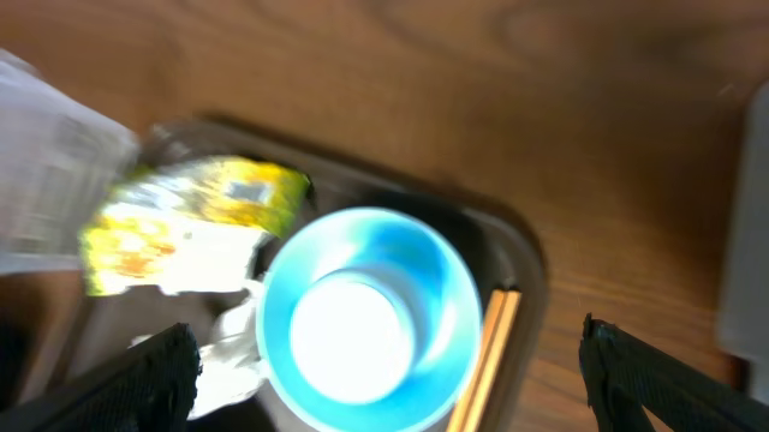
what's the side-to-side gap from the fingers to the bowl @ (369, 316)
0.005 metres to the left
Along the gripper's pointing direction, how far is the fingertip plane from the bowl @ (369, 316)?
A) 0.060 metres
B) 0.015 metres
C) 0.030 metres
D) 0.008 metres
A
